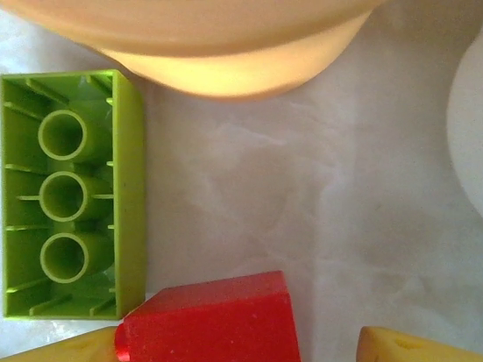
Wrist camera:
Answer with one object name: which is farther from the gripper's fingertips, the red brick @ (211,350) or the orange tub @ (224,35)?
orange tub
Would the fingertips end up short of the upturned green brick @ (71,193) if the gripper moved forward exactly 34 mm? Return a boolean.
false
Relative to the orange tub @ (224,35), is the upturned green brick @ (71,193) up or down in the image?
down
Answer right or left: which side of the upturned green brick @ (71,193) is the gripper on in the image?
right
